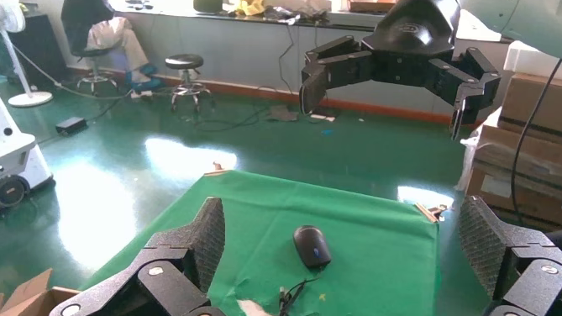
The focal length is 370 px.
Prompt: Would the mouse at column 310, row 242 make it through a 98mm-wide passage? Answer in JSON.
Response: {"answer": true}

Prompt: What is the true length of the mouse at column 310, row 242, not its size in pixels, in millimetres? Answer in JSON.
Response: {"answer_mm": 89}

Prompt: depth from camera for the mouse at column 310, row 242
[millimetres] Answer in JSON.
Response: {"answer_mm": 715}

